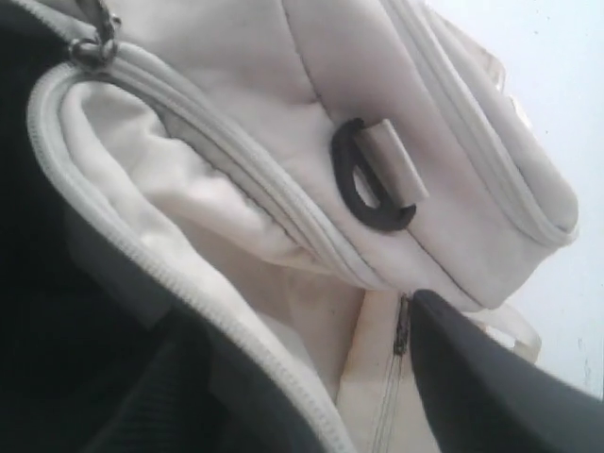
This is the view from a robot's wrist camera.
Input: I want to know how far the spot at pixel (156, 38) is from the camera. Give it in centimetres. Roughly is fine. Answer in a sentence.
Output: The spot at pixel (156, 38) is at a depth of 15 centimeters.
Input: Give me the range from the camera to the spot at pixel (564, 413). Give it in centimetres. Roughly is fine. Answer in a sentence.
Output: The spot at pixel (564, 413) lies at roughly 6 centimeters from the camera.
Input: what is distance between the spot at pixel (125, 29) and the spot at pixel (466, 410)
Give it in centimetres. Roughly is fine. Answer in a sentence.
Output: The estimated distance from the spot at pixel (466, 410) to the spot at pixel (125, 29) is 14 centimeters.
